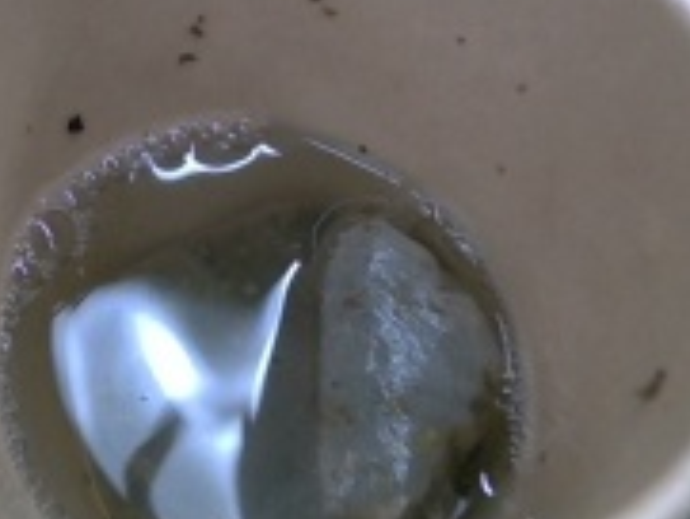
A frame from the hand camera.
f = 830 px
- the spot at (253, 85) distance to camera (inches): 5.3
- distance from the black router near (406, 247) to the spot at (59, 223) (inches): no black router in this image
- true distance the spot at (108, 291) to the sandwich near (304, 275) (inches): sandwich not visible
- cup pixel: (120, 28)
